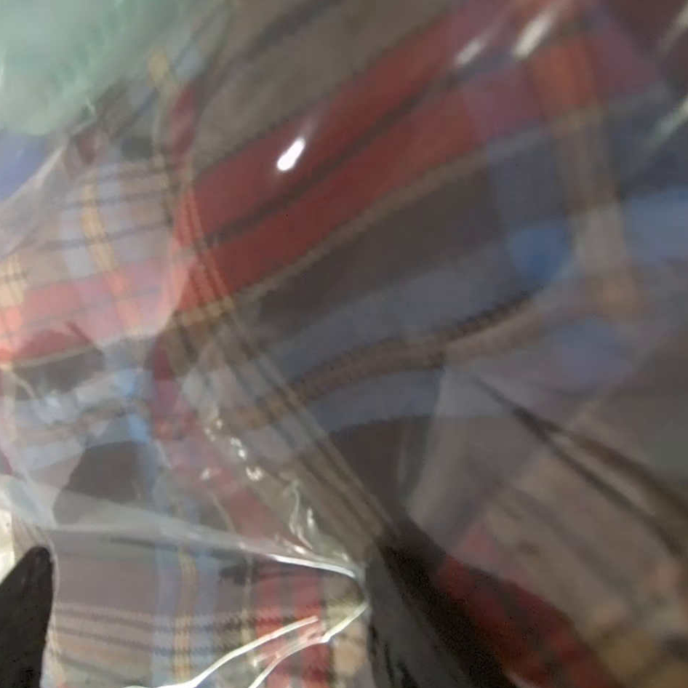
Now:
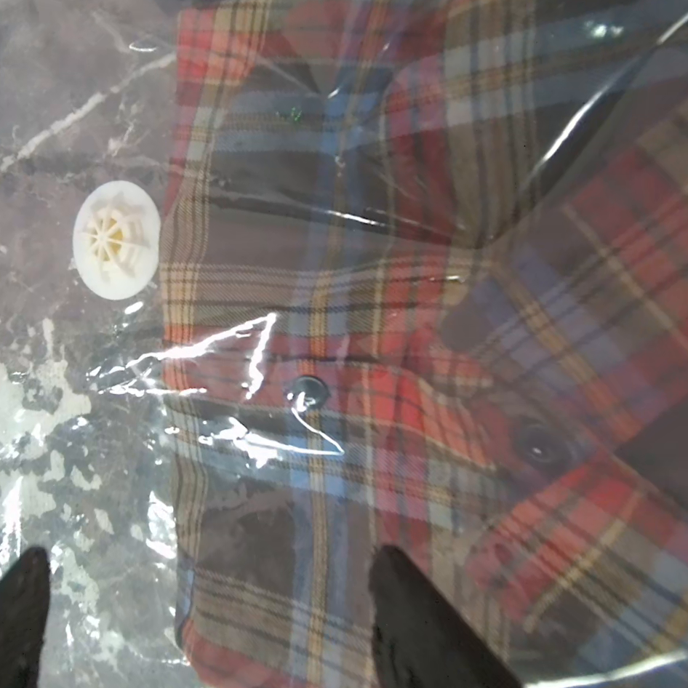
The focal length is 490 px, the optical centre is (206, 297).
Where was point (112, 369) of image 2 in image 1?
hidden
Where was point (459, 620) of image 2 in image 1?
on the gripper
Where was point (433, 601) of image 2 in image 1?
on the gripper
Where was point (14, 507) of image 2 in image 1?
out of view
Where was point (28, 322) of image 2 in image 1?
out of view
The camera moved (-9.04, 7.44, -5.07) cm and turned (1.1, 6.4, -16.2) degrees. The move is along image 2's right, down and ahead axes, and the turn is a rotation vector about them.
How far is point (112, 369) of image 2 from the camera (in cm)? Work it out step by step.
Same point in image 1: hidden, so can't triangulate
Estimated depth ≈ 25.3 cm
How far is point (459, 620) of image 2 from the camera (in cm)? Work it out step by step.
Same point in image 1: it moves with the camera, so can't triangulate
Estimated depth ≈ 7.4 cm
